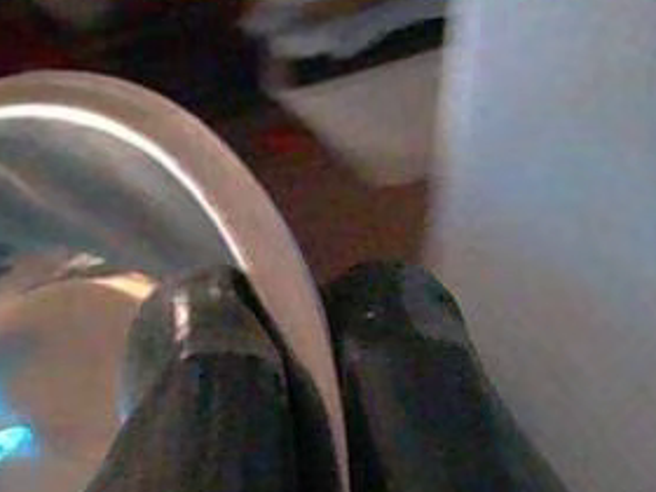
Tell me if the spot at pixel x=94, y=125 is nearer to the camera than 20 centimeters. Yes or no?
yes
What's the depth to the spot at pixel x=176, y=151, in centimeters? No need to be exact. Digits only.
11
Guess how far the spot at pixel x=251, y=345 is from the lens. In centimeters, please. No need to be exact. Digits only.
8
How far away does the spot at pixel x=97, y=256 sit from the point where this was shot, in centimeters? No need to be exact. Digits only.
15
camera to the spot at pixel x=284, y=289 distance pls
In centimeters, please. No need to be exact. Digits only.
9
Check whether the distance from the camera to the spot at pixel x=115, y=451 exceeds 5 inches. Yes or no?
no
